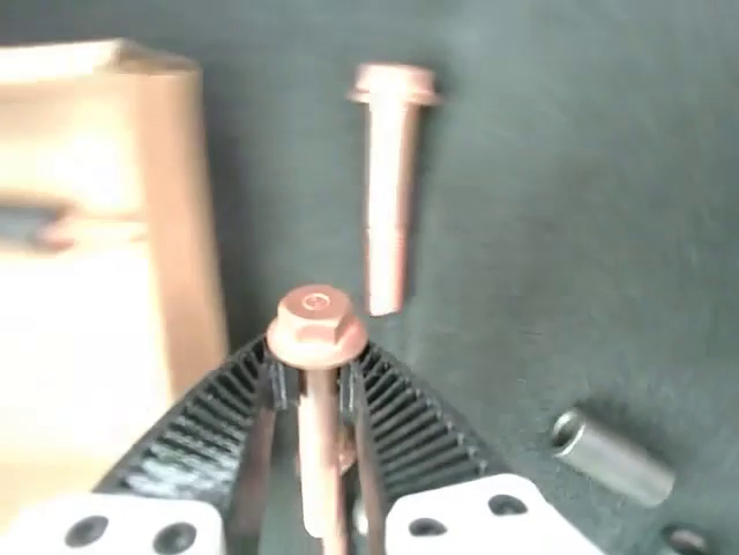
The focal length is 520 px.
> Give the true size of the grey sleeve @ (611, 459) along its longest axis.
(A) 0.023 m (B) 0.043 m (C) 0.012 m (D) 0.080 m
B
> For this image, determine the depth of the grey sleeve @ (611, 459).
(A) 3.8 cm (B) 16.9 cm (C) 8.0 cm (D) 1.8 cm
B
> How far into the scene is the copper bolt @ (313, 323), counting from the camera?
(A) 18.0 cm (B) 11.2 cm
B
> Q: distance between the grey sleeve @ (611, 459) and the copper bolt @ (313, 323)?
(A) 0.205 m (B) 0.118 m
B
